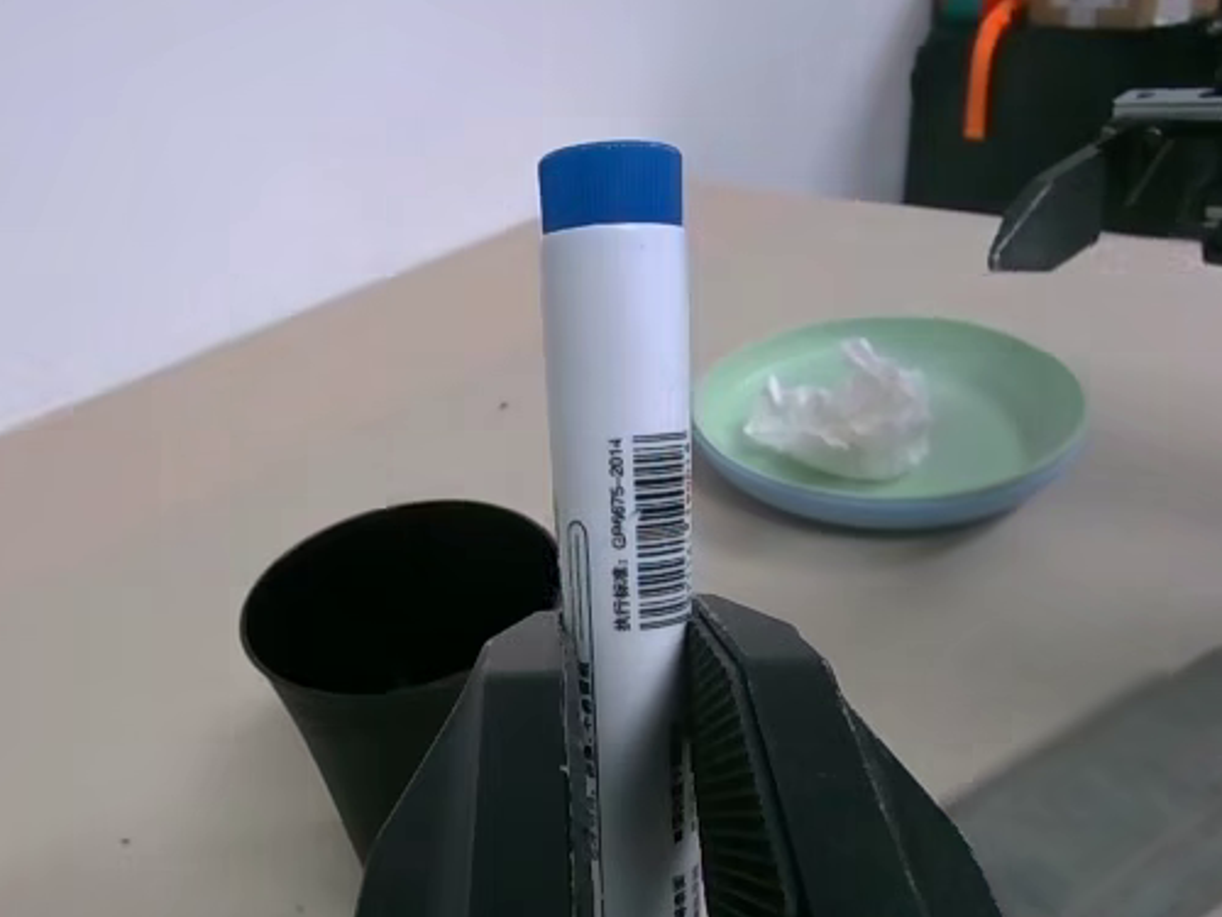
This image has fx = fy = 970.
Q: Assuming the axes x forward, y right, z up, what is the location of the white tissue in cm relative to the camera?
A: 46.2, 15.5, 6.2
